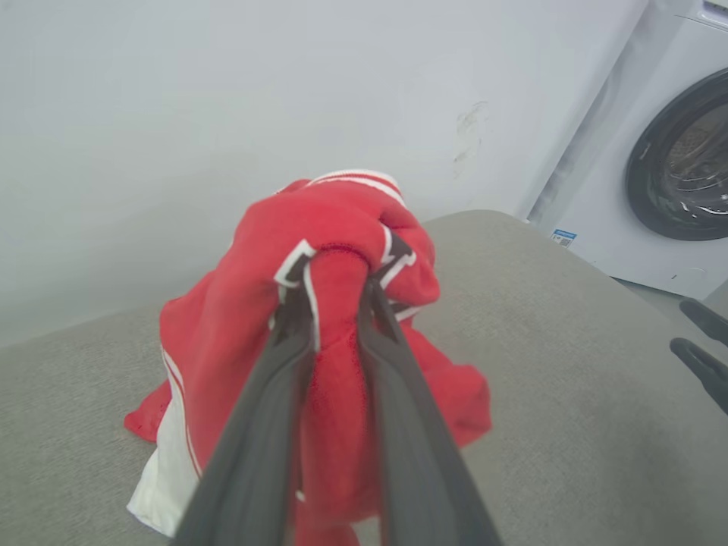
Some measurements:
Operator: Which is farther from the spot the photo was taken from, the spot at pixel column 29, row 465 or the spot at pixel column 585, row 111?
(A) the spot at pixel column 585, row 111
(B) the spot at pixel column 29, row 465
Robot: (A) the spot at pixel column 585, row 111
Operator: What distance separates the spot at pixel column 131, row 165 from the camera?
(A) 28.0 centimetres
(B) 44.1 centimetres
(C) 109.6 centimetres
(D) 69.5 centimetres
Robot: (B) 44.1 centimetres
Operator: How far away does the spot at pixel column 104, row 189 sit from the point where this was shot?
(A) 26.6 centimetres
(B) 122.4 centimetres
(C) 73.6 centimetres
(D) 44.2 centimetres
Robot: (D) 44.2 centimetres
